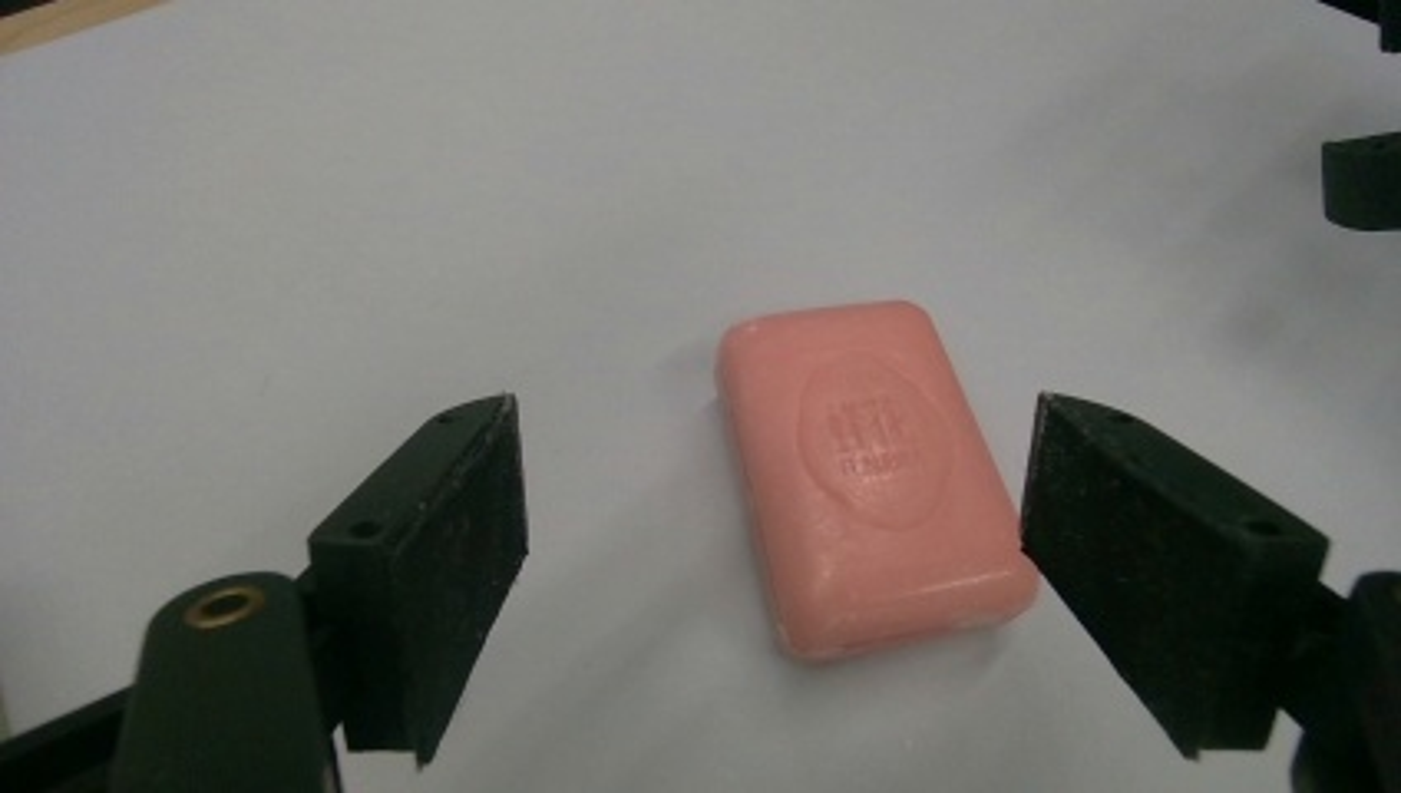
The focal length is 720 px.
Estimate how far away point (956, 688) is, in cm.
15.1
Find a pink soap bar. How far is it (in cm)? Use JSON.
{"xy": [897, 566], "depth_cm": 13.7}
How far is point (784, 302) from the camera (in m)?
0.21
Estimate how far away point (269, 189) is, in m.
0.23
